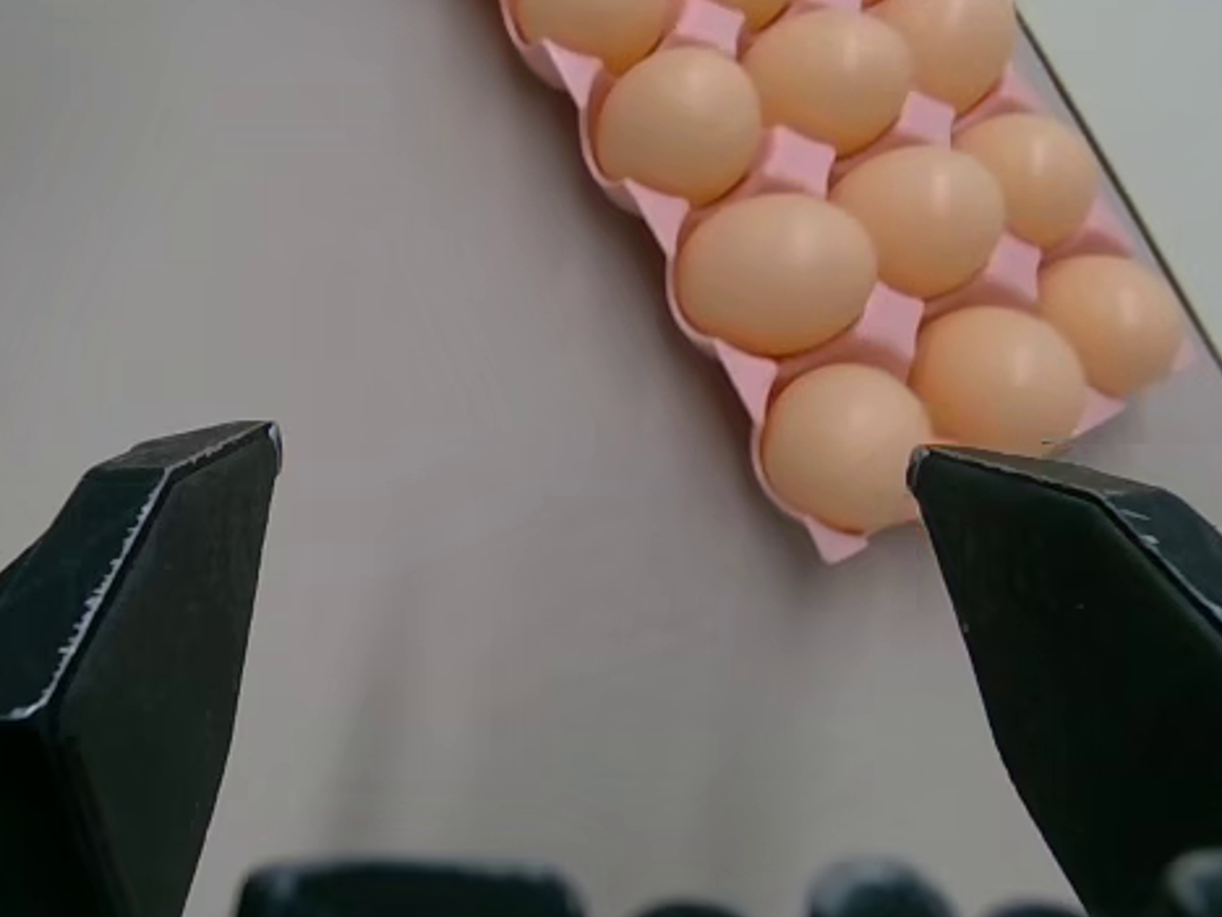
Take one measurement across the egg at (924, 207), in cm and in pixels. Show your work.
Actual size ≈ 3.8 cm
Edge pixels: (888, 152), (970, 277)
Size in pixels = sqrt((970 - 888)^2 + (277 - 152)^2) = 149 px
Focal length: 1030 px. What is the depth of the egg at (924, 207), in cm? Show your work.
Distance = focal length * actual size / size in pixels = 1030 * 3.8 / 149 = 26.3 cm
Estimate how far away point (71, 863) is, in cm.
6.1
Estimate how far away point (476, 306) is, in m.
0.264
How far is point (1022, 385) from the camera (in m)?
0.244
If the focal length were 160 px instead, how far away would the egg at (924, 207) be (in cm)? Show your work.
Distance = focal length * actual size / size in pixels = 160 * 3.8 / 149 = 4.1 cm
